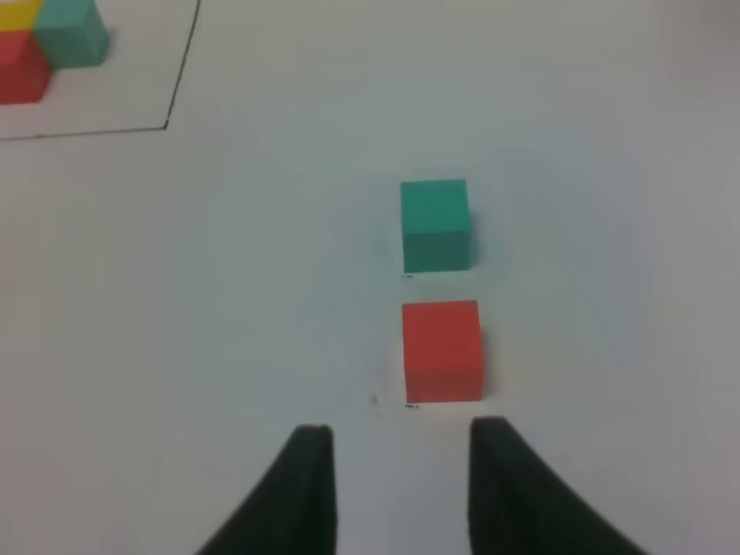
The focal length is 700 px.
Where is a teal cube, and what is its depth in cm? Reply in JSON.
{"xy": [435, 213], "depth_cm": 40.3}
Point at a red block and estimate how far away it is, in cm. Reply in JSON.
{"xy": [443, 341], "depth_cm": 35.4}
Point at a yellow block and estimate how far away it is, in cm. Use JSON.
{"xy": [16, 17], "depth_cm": 53.1}
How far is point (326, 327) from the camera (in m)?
0.409
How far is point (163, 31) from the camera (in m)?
0.589
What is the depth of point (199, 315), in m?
0.419
